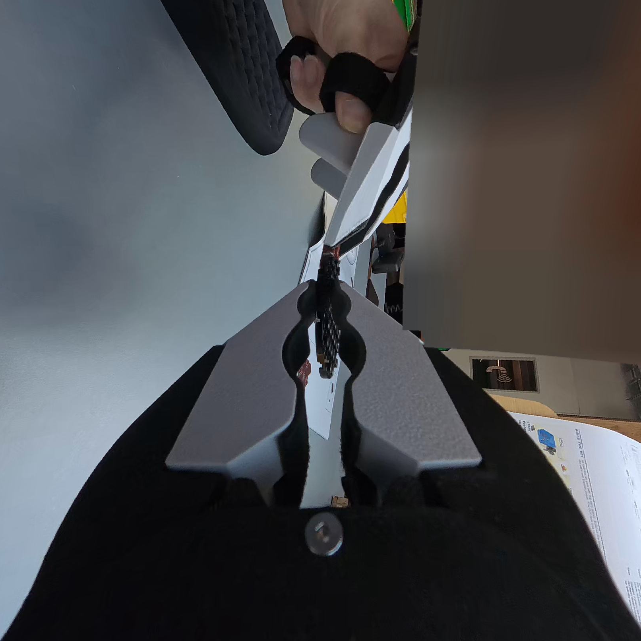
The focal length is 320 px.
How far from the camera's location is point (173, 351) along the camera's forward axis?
0.213 meters

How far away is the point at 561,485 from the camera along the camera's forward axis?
6.0cm

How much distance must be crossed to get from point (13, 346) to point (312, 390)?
0.309 meters

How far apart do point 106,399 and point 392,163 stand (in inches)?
7.62

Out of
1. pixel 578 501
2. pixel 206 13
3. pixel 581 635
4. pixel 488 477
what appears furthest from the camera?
pixel 578 501

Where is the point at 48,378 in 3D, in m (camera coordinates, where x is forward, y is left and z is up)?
(0.149, 0.122, -0.026)

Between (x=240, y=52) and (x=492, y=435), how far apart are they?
1.050 feet

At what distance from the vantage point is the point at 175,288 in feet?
0.709

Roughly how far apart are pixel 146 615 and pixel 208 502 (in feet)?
0.056

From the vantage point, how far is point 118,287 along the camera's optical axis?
0.180 meters

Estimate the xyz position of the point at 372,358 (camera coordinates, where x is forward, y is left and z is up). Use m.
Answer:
(0.090, -0.015, -0.011)

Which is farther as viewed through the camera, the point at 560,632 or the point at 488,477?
the point at 488,477

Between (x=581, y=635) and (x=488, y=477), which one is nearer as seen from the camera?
(x=581, y=635)

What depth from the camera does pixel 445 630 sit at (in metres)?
0.042

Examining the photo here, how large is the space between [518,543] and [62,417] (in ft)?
0.604

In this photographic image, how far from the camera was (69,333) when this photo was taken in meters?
0.158

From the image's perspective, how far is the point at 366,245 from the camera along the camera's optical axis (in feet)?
2.280

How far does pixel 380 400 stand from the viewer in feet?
0.256

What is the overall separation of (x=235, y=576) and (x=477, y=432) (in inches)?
2.08

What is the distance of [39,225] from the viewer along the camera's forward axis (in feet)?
0.481

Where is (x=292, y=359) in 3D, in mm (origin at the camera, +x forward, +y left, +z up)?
(97, 8, -12)

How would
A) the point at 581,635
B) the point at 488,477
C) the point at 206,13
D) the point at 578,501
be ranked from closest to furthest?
the point at 581,635 < the point at 488,477 < the point at 206,13 < the point at 578,501

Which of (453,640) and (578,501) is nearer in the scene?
(453,640)
